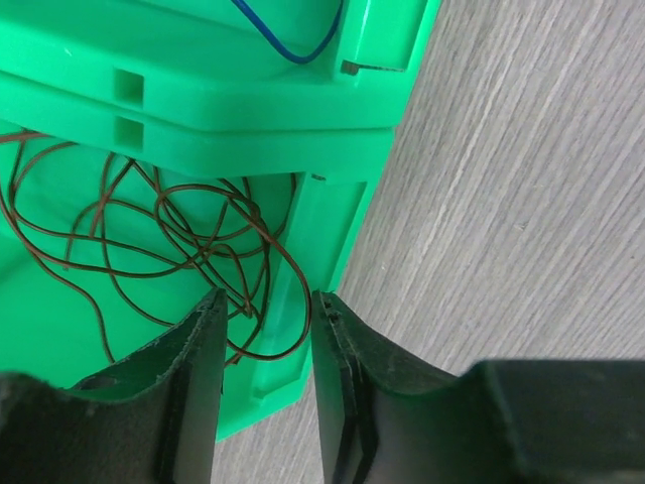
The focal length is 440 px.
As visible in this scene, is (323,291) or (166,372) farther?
(323,291)

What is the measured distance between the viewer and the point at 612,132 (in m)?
0.15

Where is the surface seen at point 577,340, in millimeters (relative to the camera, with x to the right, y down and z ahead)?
(105, 41, 189)

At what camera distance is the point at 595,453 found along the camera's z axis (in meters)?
0.03

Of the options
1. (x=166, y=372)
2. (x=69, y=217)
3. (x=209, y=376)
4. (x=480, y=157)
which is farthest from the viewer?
(x=69, y=217)

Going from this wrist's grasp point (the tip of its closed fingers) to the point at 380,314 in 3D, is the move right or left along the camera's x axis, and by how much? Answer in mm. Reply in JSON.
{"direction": "right", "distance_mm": 42}

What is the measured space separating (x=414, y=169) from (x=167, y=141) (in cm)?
10.2

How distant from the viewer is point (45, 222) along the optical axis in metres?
0.20

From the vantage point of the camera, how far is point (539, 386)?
0.04 meters

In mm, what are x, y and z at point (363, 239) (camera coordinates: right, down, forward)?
(16, -1, 182)

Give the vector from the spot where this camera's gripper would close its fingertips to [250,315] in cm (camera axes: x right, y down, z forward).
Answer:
(-1.5, 1.3, 3.9)

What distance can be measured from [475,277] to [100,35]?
6.11 inches

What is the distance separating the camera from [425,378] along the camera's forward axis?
0.247 ft

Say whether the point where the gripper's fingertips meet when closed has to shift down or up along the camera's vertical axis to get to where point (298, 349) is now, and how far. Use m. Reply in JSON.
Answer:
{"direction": "down", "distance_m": 0.020}

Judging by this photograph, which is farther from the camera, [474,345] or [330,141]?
[474,345]

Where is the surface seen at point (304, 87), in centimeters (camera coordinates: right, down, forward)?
(-0.4, -3.4, 9.6)

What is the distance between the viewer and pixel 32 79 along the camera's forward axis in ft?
0.28

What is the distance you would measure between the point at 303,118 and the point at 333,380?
60 millimetres

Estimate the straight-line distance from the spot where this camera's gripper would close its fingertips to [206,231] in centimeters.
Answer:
5.7

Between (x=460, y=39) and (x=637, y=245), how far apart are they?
9.9cm

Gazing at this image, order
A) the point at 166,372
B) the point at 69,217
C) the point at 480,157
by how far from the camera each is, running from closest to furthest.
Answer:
the point at 166,372 → the point at 480,157 → the point at 69,217

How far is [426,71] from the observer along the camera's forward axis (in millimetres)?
148

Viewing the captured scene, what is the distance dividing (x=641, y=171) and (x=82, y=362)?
21.8 cm

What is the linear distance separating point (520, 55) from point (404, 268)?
8.7cm

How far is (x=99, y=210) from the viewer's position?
18.8 centimetres

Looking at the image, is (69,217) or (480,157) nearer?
(480,157)

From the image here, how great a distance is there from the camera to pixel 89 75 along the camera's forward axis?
0.08 metres
